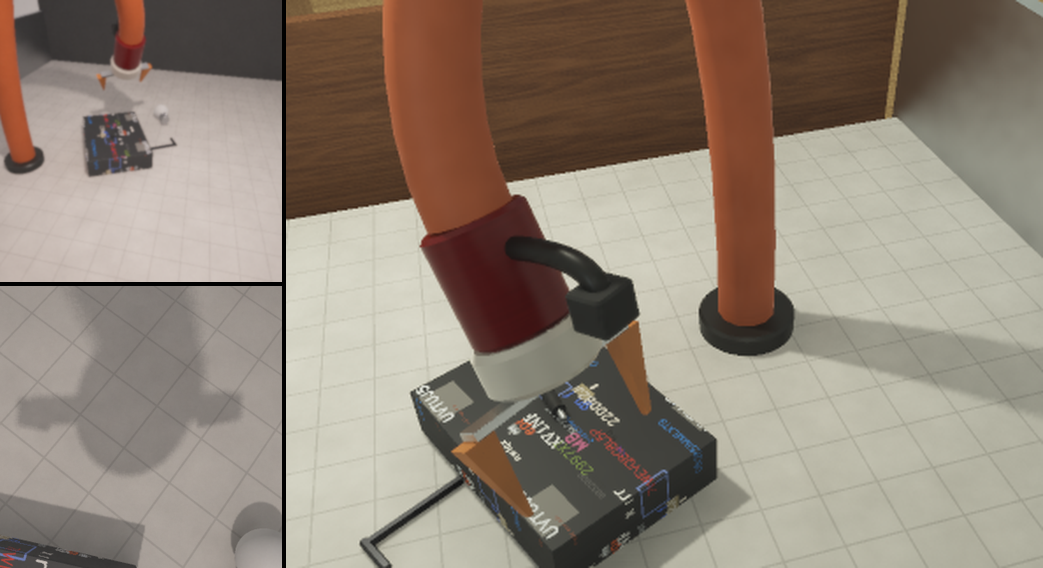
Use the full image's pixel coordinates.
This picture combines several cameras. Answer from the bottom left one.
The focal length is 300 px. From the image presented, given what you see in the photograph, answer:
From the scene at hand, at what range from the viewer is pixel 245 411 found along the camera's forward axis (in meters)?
0.278

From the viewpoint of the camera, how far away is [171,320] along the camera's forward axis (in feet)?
0.956

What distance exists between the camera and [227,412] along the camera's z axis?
0.904 ft

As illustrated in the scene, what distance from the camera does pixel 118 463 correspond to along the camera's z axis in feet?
0.827

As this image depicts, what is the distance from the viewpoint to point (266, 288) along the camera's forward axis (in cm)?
31.3

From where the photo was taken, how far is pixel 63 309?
0.280 meters

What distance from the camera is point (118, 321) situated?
284 millimetres

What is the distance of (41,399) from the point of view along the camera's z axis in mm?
257

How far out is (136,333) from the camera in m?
0.284
